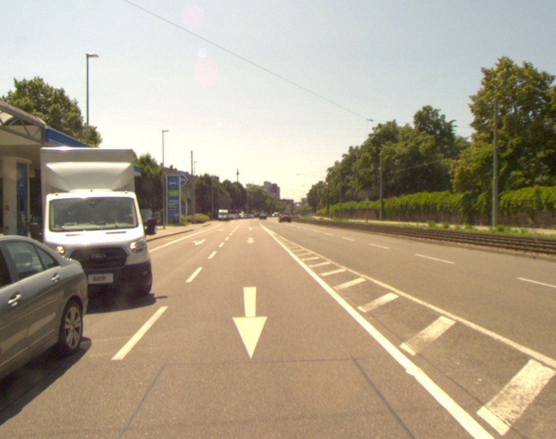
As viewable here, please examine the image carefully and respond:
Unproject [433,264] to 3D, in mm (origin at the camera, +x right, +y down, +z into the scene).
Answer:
(4658, 1369, 14641)

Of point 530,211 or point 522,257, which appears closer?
point 522,257

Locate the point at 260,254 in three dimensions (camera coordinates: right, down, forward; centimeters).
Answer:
(-80, 141, 1835)

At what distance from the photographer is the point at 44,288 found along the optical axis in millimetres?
4748

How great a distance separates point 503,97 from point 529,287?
122 ft

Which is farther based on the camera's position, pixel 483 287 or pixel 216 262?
pixel 216 262

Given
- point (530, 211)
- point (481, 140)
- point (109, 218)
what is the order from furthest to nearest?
point (481, 140), point (530, 211), point (109, 218)

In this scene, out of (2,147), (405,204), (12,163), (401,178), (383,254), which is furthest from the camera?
(401,178)

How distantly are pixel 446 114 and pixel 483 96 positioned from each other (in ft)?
98.2

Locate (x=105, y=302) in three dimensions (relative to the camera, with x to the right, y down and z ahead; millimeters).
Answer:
(-3519, 1688, 9140)

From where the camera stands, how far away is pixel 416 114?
249ft

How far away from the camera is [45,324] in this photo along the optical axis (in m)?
4.53

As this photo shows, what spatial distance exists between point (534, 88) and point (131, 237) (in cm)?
4255

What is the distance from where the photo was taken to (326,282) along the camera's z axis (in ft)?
36.2

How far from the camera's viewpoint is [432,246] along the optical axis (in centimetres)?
2247

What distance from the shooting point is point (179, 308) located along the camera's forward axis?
839cm

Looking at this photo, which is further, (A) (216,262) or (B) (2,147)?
(B) (2,147)

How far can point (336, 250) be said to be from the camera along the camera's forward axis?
63.7ft

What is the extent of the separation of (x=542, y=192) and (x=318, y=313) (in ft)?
107

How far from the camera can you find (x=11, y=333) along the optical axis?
12.8ft

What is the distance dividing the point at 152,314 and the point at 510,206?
36.9 metres

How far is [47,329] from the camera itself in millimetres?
4638

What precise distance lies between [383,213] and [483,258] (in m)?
55.1
